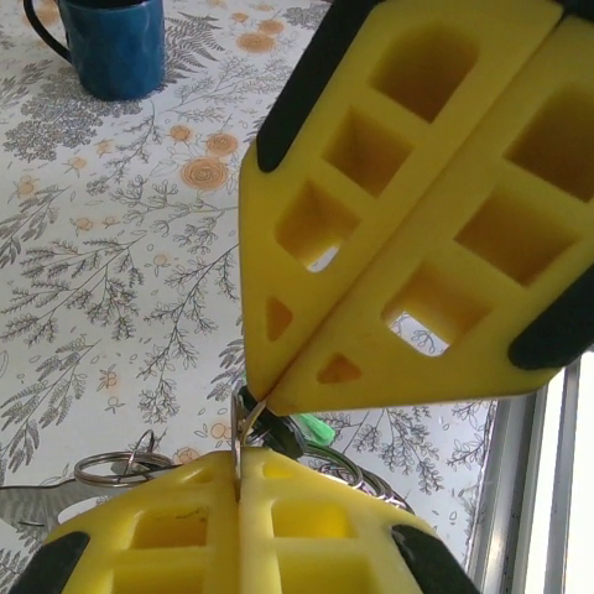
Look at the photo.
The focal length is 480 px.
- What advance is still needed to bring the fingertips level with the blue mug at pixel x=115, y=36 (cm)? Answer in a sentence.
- The approach depth from the fingertips to the blue mug at pixel x=115, y=36 is about 37.6 cm.
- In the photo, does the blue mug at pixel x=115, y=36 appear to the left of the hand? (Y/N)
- Y.
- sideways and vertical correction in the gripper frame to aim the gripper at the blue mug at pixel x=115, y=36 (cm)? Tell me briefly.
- Move 9.7 cm left and 9.3 cm up.
